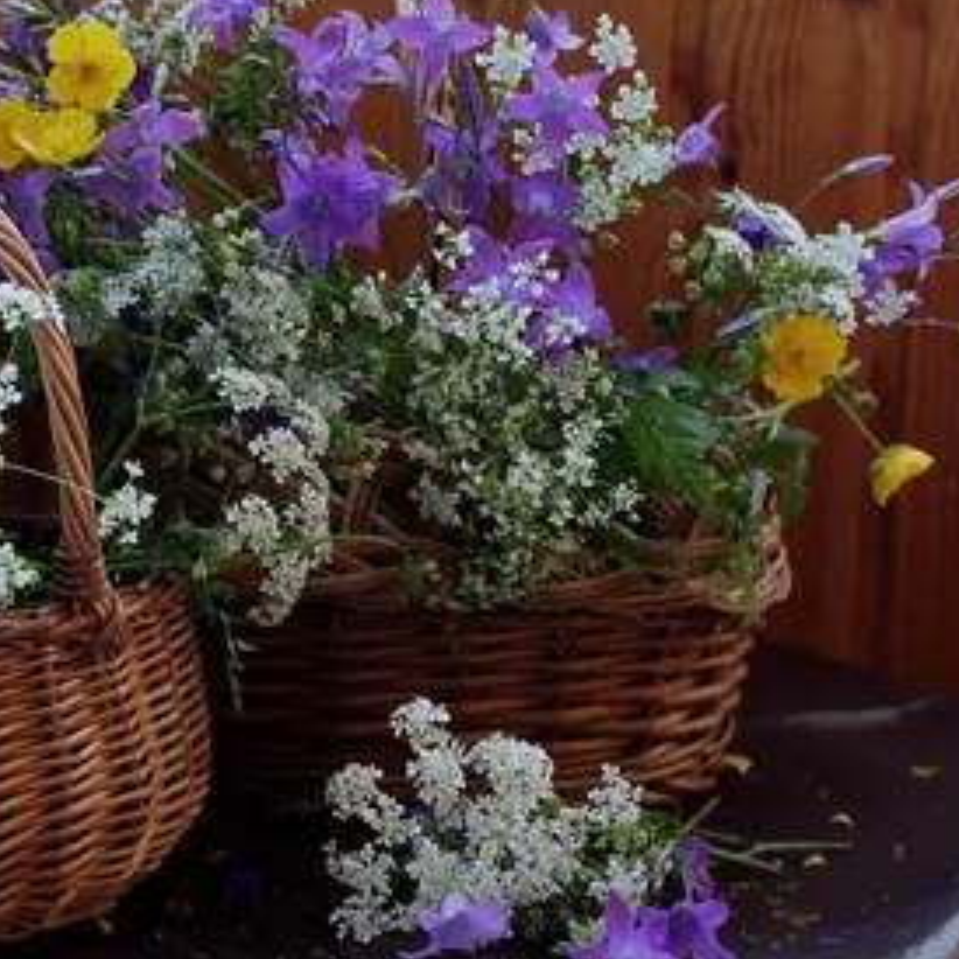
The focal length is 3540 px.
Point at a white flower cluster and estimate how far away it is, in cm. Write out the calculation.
Pixel: (488, 834)
Endpoints: (334, 813), (666, 852)
Size in the image = √((666 - 334)² + (852 - 813)²) = 334 px
Physical size ≈ 13.0 cm
Depth = focal length · physical size / size in the image = 3540 · 13.0 / 334 = 137.8 cm
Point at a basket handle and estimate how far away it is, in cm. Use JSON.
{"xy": [47, 348], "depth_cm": 128.0}
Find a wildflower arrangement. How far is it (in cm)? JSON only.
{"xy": [162, 306], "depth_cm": 137.6}
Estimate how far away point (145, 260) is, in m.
1.382
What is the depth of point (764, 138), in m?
1.806
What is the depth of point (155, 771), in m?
1.347
